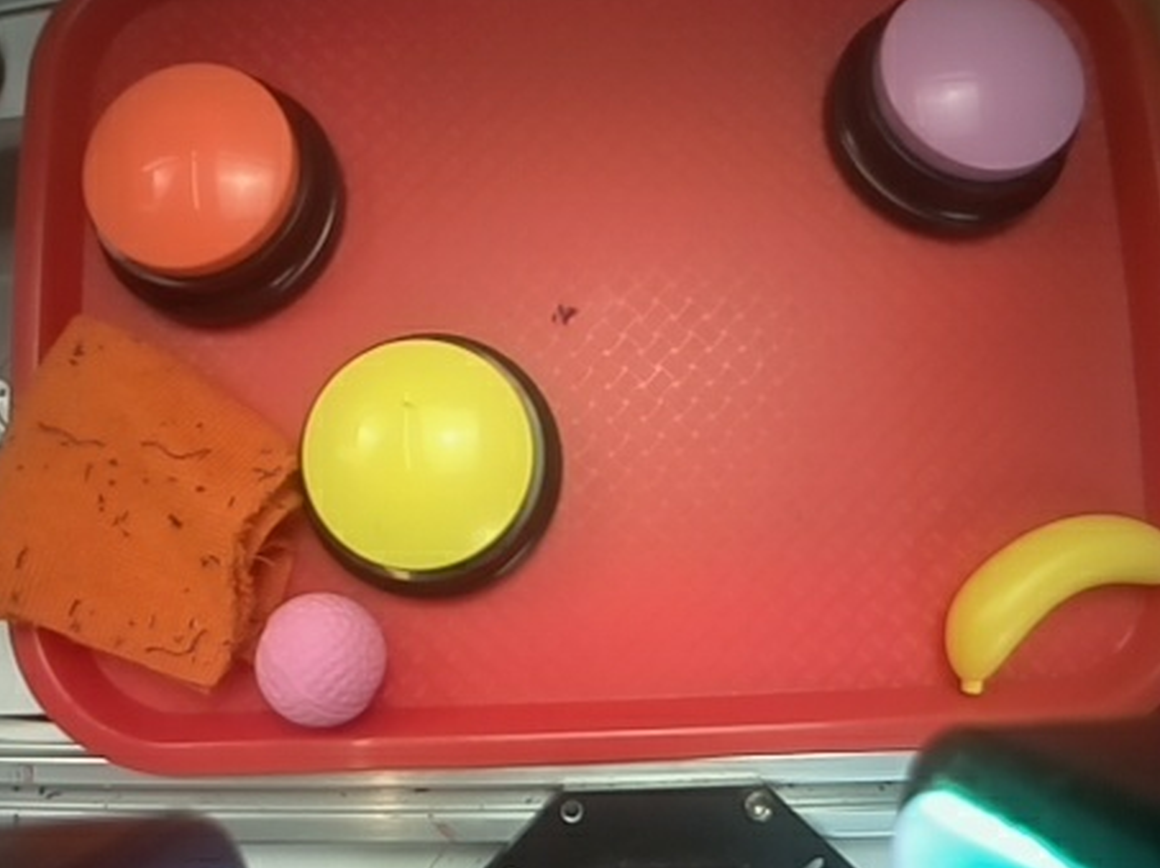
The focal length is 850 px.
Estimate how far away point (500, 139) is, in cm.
29.3
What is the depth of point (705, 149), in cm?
29.3
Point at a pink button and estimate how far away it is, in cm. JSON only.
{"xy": [966, 98], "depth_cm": 25.8}
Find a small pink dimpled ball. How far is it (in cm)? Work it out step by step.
Pixel: (323, 656)
Endpoints: (291, 719), (351, 600)
Apparent size = sqrt((351 - 291)^2 + (719 - 600)^2) = 133 px
Physical size: about 4.0 cm
Depth = focal length * physical size / apparent size = 850 * 4.0 / 133 = 25.6 cm
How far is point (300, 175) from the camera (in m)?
0.266
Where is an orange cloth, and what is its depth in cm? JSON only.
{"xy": [121, 503], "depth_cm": 25.3}
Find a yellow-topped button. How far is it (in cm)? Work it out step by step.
Pixel: (431, 459)
Endpoints: (300, 466), (559, 466)
Apparent size = 559 - 300 = 259 px
Physical size: about 7.9 cm
Depth = focal length * physical size / apparent size = 850 * 7.9 / 259 = 25.9 cm
